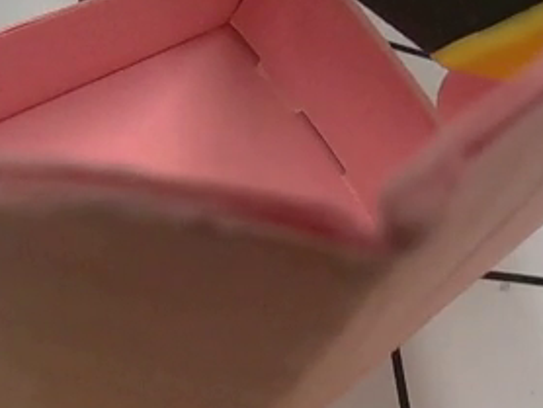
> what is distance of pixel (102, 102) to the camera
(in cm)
23.2 cm.
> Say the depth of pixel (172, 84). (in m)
0.245 m.
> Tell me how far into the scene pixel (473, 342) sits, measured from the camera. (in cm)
26.6 cm.
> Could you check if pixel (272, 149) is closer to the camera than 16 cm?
No.
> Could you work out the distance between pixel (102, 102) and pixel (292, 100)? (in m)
0.063 m.
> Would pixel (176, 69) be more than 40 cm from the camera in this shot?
No.
